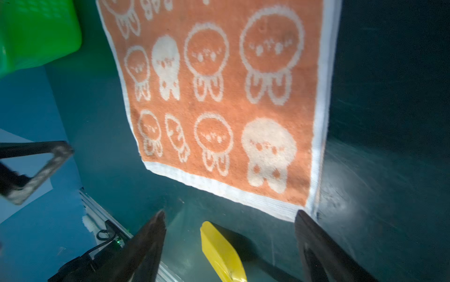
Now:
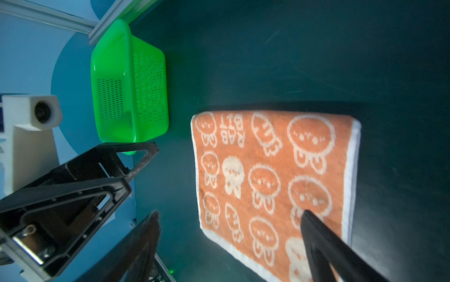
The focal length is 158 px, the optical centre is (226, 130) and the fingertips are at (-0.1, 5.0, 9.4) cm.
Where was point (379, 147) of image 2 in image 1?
out of view
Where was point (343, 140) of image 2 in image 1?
out of view
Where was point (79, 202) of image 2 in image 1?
out of view
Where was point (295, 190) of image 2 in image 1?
[250, 43]
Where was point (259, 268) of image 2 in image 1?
[213, 184]
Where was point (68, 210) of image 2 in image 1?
out of view
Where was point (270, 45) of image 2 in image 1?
out of view
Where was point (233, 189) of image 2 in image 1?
[170, 88]
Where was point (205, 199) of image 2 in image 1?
[141, 123]
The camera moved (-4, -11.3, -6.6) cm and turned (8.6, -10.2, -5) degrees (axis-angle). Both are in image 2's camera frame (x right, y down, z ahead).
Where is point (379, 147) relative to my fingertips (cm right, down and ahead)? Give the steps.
Match in image 1: out of view, so can't triangulate
Estimated depth ≈ 15.0 cm
Right of the camera = (x − centre x) × depth / focal length = (379 − 226) × 15.0 / 158 = 14.5 cm
Down from the camera = (y − centre y) × depth / focal length = (147 − 130) × 15.0 / 158 = 1.6 cm
From the fingertips = (right, down, depth) − fingertips = (14.5, 1.6, 15.0) − (-0.1, 5.0, 9.4) = (14.6, -3.4, 5.6) cm
Is that point where the fingertips would close? no
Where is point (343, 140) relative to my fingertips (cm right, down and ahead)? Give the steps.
Match in image 1: out of view, so can't triangulate
Estimated depth ≈ 14.7 cm
Right of the camera = (x − centre x) × depth / focal length = (343 − 226) × 14.7 / 158 = 10.9 cm
Down from the camera = (y − centre y) × depth / focal length = (140 − 130) × 14.7 / 158 = 0.9 cm
From the fingertips = (right, down, depth) − fingertips = (10.9, 0.9, 14.7) − (-0.1, 5.0, 9.4) = (11.0, -4.1, 5.3) cm
Is that point where the fingertips would close? no
